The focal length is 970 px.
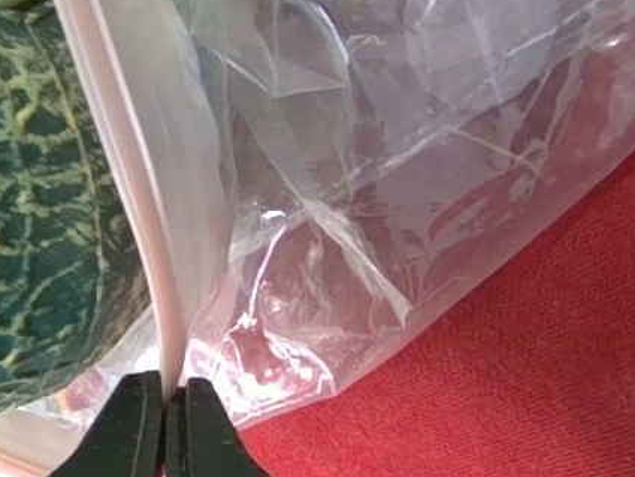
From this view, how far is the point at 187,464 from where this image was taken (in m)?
0.104

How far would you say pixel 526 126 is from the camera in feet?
0.482

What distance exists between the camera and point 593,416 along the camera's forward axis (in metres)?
0.148

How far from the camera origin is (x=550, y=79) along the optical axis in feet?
0.470

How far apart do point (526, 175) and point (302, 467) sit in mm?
87

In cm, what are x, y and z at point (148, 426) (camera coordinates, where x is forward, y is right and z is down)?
(11.8, -2.1, 2.4)

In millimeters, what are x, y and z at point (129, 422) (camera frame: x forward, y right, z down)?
(118, -24, 23)

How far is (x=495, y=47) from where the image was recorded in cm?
14.8

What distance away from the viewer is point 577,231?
14.2 centimetres

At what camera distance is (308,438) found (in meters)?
0.199

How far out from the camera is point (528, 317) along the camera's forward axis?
152mm

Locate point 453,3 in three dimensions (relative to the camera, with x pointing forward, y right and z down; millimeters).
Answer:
(151, 20, -35)

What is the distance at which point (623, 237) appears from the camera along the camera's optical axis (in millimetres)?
136
